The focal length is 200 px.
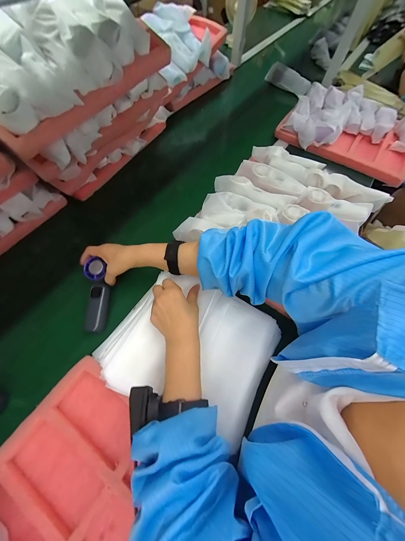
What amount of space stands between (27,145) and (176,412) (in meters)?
0.549

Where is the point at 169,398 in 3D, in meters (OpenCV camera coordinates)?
(-0.043, 0.169, 0.270)

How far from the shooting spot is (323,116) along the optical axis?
27.30 inches

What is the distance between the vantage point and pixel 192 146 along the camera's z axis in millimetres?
943

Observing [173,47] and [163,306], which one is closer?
[163,306]

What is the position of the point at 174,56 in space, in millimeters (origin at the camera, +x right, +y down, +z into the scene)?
(-93, -703, 668)

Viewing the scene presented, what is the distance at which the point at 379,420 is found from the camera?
6.99 inches

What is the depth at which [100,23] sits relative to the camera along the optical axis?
0.405 metres

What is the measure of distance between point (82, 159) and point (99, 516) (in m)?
0.647

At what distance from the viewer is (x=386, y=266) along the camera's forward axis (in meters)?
0.209

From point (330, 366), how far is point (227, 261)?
0.180 meters

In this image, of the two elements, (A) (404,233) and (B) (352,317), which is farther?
(A) (404,233)

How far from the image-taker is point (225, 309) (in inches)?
16.34

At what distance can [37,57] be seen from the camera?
37.8 cm

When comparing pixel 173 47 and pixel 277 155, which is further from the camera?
pixel 173 47

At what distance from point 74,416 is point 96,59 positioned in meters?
0.646

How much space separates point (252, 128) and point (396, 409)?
1.196 meters

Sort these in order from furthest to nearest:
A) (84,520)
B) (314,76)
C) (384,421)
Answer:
(314,76) > (84,520) > (384,421)

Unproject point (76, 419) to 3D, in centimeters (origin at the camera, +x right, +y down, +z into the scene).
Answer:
(-20.5, 24.1, 33.0)

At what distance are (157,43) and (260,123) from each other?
27.01 inches

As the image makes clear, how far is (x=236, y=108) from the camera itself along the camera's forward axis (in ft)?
3.191

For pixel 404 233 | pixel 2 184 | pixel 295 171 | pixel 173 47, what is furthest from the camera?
pixel 404 233

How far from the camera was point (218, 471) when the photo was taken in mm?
223
